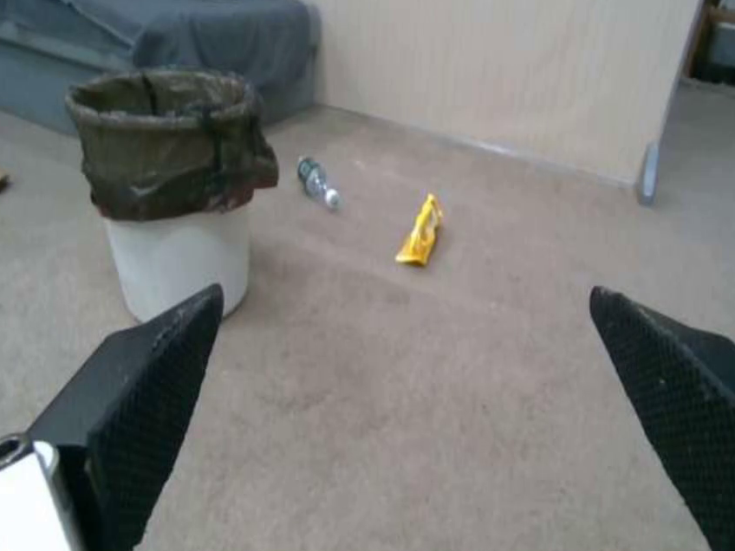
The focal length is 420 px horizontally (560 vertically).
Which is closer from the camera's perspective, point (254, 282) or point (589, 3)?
point (254, 282)

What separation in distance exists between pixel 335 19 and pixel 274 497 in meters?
1.431

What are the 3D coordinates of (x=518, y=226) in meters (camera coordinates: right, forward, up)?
(0.373, 1.031, 0.090)

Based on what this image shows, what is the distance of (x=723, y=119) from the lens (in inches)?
94.51

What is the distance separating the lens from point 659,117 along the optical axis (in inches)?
50.01

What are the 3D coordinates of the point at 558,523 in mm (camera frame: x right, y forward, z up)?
(211, 459, -206)

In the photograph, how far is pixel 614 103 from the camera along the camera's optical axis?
1306mm

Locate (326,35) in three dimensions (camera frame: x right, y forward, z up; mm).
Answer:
(-155, 1599, 685)

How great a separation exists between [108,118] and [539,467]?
24.27 inches

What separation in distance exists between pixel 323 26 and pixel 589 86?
3.096 feet

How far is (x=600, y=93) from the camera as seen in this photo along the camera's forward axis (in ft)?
4.303

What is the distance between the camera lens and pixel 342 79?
5.355 feet

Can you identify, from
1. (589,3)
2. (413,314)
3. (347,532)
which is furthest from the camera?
(589,3)

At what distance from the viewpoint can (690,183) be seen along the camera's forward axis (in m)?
1.442

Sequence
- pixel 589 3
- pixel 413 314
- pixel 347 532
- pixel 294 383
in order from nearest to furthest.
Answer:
pixel 347 532, pixel 294 383, pixel 413 314, pixel 589 3

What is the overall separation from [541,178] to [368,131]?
580 mm

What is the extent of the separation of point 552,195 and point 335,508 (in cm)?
100.7

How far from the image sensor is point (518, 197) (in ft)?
3.812

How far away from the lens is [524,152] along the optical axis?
1.453 m

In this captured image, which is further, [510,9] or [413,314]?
[510,9]

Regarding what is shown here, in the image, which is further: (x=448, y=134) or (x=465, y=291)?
(x=448, y=134)

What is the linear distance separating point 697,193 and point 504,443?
1275 mm

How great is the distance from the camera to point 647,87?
4.132 feet
